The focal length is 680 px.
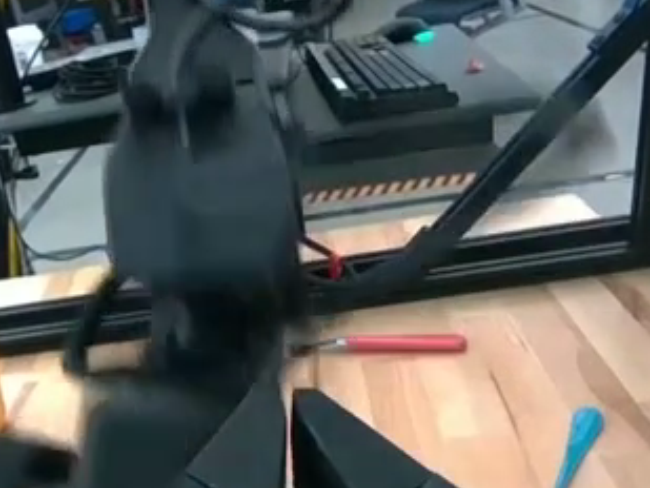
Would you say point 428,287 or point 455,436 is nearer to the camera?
point 455,436

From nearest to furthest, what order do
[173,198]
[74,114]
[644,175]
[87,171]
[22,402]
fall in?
[173,198]
[22,402]
[644,175]
[74,114]
[87,171]

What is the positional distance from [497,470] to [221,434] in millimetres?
401

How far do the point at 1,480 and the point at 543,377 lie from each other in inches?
15.86

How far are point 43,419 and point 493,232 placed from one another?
1.536ft

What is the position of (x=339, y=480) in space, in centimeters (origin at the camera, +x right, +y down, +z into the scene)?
(0.1, 2.6, 7.3)

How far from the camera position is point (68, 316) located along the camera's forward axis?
0.657m

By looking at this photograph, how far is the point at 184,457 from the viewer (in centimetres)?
19.2

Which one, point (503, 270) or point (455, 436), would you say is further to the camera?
point (503, 270)

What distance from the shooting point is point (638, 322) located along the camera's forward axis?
57.8cm

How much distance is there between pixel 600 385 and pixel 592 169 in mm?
2474

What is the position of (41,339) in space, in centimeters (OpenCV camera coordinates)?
(-27.9, 9.3, 63.1)

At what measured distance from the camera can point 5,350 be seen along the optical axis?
629mm

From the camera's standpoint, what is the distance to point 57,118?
0.944 metres

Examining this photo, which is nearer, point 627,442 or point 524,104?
point 627,442

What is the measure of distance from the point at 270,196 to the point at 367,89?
0.770 meters

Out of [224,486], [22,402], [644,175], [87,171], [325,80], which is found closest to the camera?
[224,486]

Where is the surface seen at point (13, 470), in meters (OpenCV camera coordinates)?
(-0.118, 0.086, 0.240)

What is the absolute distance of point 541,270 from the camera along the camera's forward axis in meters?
0.646

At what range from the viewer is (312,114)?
40.06 inches

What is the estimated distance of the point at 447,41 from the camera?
132.7cm

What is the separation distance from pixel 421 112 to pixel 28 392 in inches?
24.53

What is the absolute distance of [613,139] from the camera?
3.016 meters
